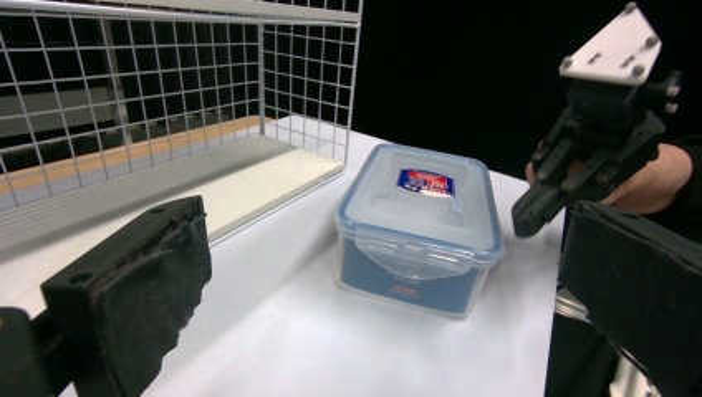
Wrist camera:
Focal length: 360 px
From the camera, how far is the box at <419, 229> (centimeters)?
26.1 cm.
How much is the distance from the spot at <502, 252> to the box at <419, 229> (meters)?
0.059 m.
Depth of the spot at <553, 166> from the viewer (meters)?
0.278 m.
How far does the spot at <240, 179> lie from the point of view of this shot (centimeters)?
41.5 cm.
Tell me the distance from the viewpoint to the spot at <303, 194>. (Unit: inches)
16.7 in.
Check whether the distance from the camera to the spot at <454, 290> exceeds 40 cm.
Nope.
